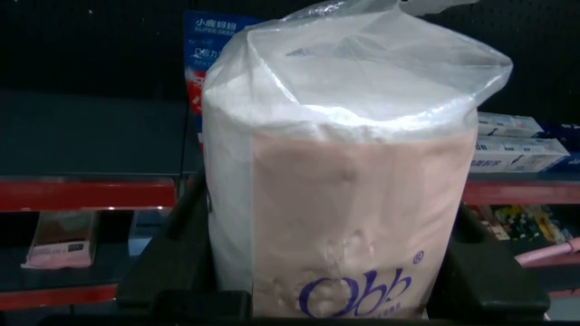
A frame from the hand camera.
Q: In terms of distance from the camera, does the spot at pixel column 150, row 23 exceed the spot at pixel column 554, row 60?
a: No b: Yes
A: a
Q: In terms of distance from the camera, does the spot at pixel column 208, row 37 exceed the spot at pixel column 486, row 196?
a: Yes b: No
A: b
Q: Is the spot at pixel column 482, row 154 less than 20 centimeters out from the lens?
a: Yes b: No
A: b
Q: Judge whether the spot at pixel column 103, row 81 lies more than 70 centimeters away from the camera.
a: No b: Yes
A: a
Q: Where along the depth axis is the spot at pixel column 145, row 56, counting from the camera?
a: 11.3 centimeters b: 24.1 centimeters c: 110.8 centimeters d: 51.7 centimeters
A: d
